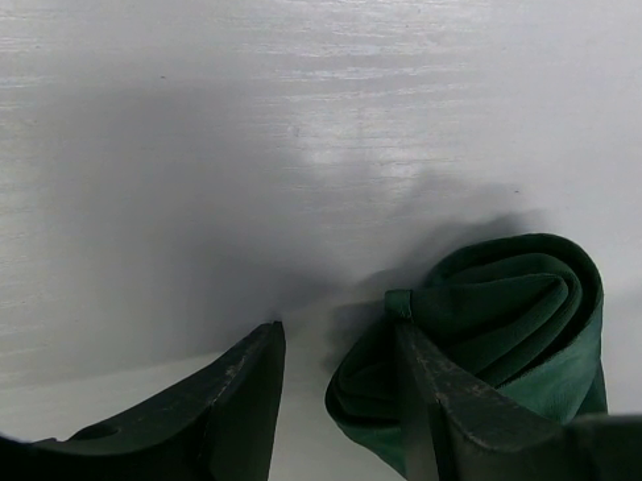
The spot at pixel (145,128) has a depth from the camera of one hundred twelve millimetres.
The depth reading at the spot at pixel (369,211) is one hundred forty millimetres.
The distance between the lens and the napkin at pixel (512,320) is one hundred forty-seven millimetres.
